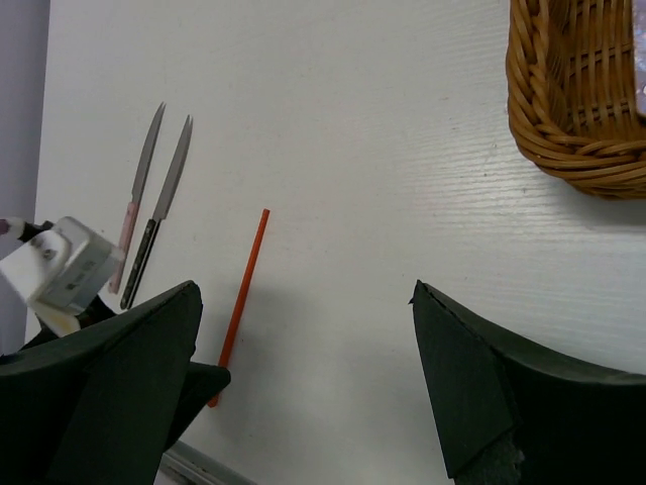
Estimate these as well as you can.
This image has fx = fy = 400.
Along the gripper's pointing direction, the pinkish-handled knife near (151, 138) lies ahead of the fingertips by 30 cm.
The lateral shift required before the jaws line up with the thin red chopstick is 7 cm to the left.
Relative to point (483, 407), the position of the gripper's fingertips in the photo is higher.
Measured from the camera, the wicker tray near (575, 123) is 20 cm away.
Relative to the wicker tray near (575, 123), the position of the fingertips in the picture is lower.
